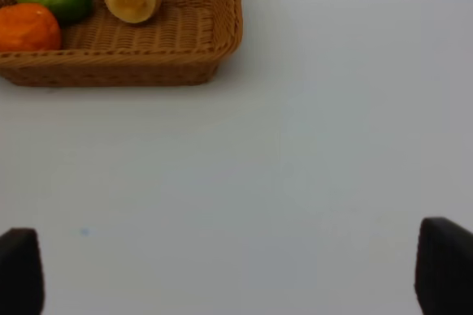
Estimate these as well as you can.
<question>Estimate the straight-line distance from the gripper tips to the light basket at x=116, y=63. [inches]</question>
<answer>15.6 inches</answer>
